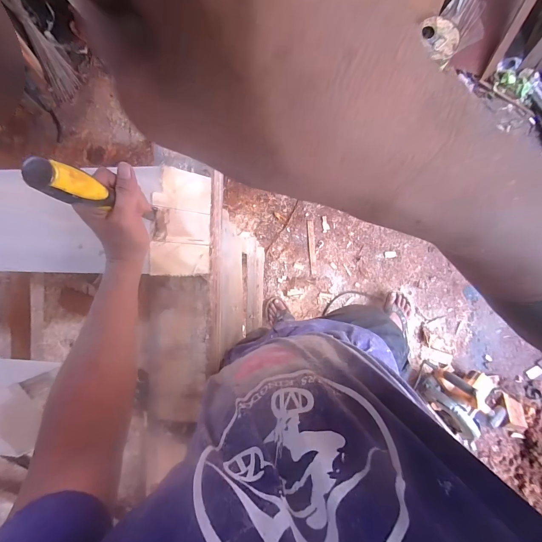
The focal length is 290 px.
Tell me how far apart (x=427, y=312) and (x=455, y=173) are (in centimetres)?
72.0

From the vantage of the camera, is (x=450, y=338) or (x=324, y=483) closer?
(x=324, y=483)

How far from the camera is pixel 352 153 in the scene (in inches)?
59.62

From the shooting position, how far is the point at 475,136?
129.8cm

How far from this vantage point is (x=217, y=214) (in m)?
0.533

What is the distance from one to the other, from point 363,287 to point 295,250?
33.8 centimetres

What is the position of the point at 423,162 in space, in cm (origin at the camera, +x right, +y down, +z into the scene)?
(74.9, -53.2, 142.3)

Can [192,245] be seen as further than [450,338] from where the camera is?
No

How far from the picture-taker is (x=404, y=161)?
1425 mm

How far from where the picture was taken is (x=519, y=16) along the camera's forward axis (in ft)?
3.598

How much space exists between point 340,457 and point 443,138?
1493mm

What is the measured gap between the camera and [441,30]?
1084 millimetres

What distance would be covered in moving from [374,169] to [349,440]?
152.6cm

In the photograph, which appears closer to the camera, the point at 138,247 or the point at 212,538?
the point at 212,538

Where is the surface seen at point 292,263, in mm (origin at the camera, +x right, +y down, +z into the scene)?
(96, -35, 1297)

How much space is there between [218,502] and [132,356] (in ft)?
0.745

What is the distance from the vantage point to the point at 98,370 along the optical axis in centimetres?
33.1

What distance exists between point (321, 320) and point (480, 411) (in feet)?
3.067

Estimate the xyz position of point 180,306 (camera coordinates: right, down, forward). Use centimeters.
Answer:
(-15.8, 6.1, 50.9)

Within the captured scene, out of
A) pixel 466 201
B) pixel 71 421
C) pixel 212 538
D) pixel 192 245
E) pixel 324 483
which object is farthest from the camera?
pixel 466 201

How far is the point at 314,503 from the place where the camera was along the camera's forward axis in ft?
0.619

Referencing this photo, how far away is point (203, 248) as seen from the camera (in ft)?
1.658

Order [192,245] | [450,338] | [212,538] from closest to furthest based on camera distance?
1. [212,538]
2. [192,245]
3. [450,338]
